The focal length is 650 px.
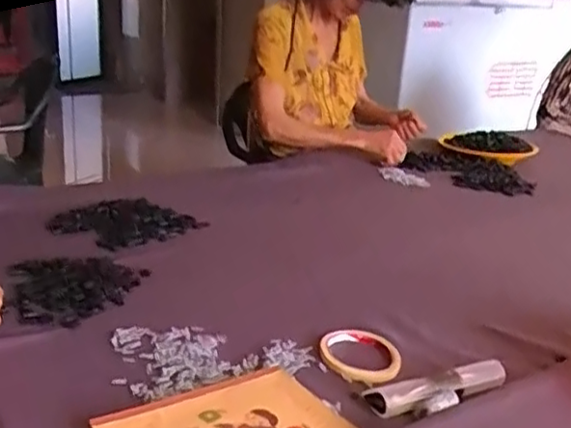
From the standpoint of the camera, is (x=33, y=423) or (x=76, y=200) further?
(x=76, y=200)

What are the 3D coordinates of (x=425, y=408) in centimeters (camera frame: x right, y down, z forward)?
(14.0, 19.5, 65.7)

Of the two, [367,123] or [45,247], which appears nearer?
[45,247]

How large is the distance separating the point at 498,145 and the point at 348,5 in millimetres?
557

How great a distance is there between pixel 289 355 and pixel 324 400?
98mm

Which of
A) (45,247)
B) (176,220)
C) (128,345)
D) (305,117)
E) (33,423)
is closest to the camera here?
(33,423)

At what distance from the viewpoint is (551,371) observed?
753mm

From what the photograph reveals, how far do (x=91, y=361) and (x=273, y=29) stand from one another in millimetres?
1142

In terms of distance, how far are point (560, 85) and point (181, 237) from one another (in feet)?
6.32

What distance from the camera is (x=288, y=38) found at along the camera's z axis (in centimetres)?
167.7

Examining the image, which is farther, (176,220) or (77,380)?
(176,220)

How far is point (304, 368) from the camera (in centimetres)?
73.2

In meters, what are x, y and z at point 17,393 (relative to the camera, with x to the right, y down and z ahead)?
(-0.293, 0.197, 0.693)

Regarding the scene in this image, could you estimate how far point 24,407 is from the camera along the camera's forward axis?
0.68 meters

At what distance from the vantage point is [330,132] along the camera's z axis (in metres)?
1.70

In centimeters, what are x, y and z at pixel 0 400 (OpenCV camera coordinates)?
(-30.9, 20.3, 68.6)

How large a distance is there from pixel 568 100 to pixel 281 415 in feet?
7.20

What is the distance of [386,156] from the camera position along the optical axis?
161.5cm

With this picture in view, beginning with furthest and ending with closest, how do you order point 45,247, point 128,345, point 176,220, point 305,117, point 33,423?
1. point 305,117
2. point 176,220
3. point 45,247
4. point 128,345
5. point 33,423

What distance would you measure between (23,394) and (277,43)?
3.853 feet

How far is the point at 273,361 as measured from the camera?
739 mm

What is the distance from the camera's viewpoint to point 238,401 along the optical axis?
2.085ft

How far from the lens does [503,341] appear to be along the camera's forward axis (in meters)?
0.84
